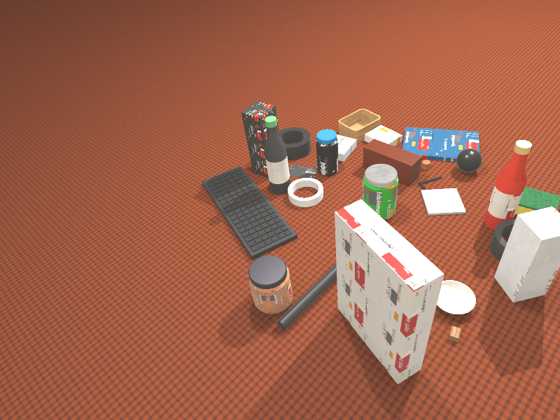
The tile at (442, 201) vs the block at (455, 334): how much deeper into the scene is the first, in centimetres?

approximately 27.8 centimeters

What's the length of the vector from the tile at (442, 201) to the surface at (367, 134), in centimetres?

approximately 34.9 centimeters

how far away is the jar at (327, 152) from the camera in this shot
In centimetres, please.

approximately 117.3 centimeters

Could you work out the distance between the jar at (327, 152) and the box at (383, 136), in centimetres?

approximately 24.6 centimeters

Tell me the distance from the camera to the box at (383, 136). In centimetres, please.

approximately 130.9 centimeters

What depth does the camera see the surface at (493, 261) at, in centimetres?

approximately 94.8 centimeters

